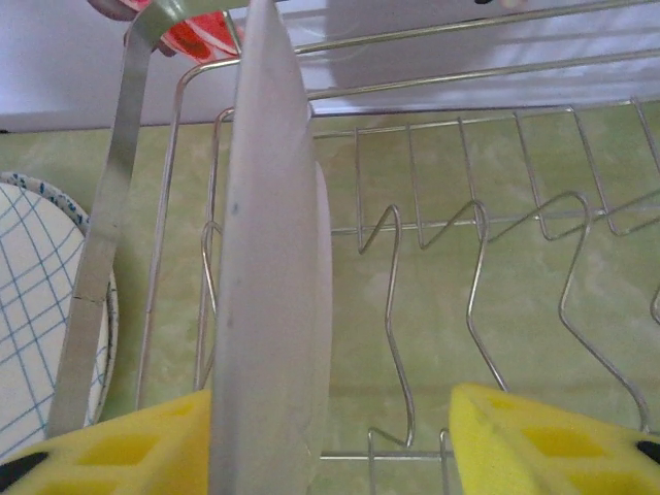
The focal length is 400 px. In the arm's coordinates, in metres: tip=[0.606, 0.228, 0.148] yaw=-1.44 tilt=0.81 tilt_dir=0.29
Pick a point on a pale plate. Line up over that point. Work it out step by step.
Pale plate: at (42, 237)
Spot straight below the gripper: (380, 403)
Offset right in the image ≈ -0.206 m
Offset up in the image ≈ 0.102 m
Image right, in the arm's axes = (cos(yaw), sin(yaw)) = (cos(-1.44), sin(-1.44)) = (0.130, -0.991)
Image up, in the arm's axes = (-sin(yaw), cos(yaw)) = (0.991, 0.130)
Move = offset right × image right + offset up × image up = -0.206 × (0.130, -0.991) + 0.102 × (0.991, 0.130) = (0.074, 0.217) m
Goal = tip + move = (0.606, 0.228) + (0.074, 0.217) = (0.680, 0.445) m
Distance to move = √(0.074² + 0.217²) = 0.229 m
Lined up to begin with (within 0.02 m)? 0.229 ≥ 0.02, so no
